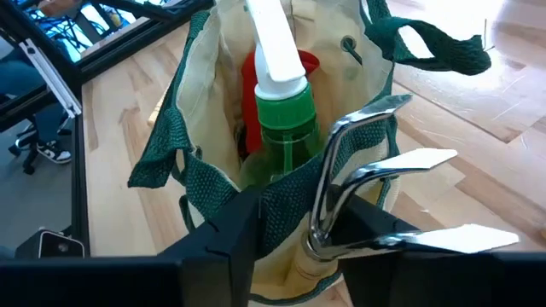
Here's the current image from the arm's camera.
1. If you want to line up with the silver fork @ (401,162), is it a left or a right move?
Right, as far as I can tell.
2. What left/right and up/down correction puts the green spray bottle @ (286,120) dead ahead of the jaws in millimetres?
5 mm left and 28 mm up to line up with the green spray bottle @ (286,120).
3. how far do the fingers have to go forward to get to the green spray bottle @ (286,120)
Give it in millimetres.
Around 13 mm forward.
